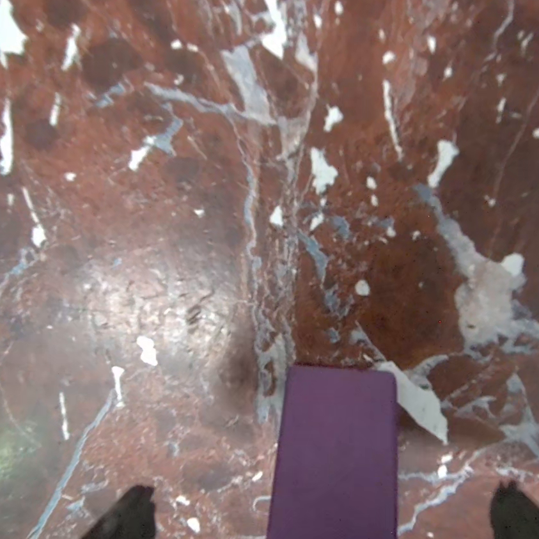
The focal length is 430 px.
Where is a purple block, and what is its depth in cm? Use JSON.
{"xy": [334, 451], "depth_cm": 10.4}
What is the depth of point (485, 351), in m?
0.11
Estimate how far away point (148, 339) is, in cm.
12.1
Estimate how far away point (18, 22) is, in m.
0.10
